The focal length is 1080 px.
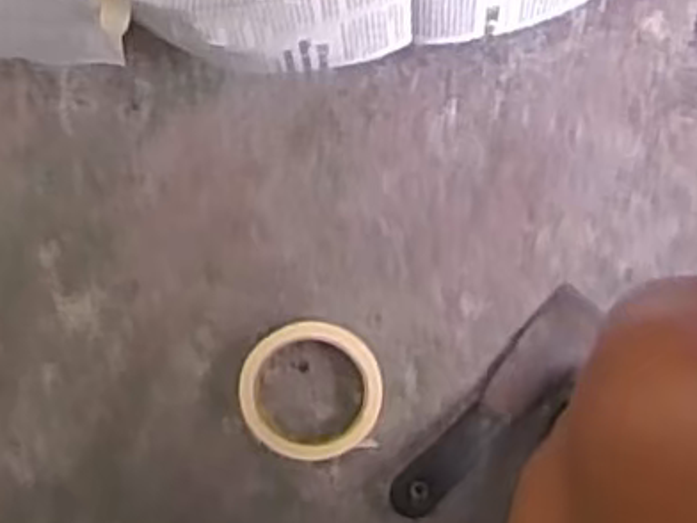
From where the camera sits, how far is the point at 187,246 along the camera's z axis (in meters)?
0.787

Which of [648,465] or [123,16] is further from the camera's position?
[123,16]

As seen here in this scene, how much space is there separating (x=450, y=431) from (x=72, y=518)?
0.969ft

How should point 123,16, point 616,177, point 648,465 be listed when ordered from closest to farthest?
point 648,465 < point 123,16 < point 616,177

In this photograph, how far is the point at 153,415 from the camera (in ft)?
2.616

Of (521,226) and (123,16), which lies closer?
(123,16)

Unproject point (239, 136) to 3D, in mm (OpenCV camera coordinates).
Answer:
(-78, -90, 779)

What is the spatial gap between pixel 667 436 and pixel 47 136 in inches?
21.58

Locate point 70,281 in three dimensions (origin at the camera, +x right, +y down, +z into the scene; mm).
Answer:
(-205, 15, 794)

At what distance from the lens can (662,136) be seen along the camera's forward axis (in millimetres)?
768

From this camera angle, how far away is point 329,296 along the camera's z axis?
2.578 ft

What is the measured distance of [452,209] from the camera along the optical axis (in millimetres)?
779

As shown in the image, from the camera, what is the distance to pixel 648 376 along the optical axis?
0.383 m

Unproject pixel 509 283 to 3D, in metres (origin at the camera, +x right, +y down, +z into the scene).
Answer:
(0.115, 0.016, 0.779)

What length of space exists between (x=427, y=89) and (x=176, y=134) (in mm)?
182

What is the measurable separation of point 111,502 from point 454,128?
0.376 m

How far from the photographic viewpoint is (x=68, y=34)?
2.200ft

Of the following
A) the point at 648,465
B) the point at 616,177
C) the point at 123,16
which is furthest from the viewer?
the point at 616,177

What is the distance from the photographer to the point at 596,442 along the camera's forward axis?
40.1cm

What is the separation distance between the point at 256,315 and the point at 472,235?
0.166 m

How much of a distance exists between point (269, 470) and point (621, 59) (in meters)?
0.385

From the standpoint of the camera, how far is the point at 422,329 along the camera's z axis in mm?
784
